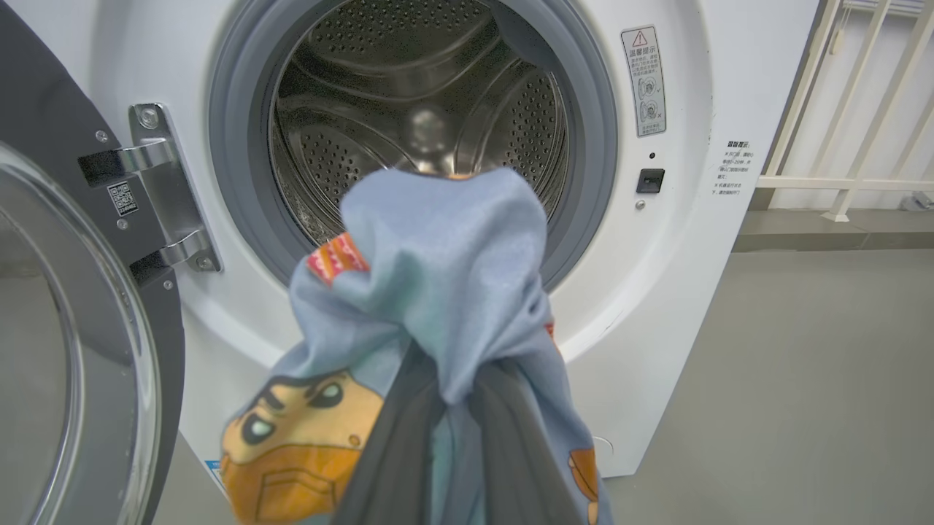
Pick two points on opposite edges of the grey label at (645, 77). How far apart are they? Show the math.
Physical size ~ 8.1 cm
Opposite edges: (637, 27), (655, 134)
Size in the image = sqrt((655 - 637)**2 + (134 - 27)**2) = 109 px
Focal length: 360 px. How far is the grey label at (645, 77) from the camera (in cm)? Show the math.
Distance = focal length * physical size / size in the image = 360 * 8.1 / 109 = 26.8 cm
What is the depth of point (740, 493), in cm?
50.2
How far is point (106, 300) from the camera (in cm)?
16.0
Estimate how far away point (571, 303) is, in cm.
36.6
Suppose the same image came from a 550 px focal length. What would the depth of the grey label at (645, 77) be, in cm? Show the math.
Distance = focal length * physical size / size in the image = 550 * 8.1 / 109 = 40.9 cm
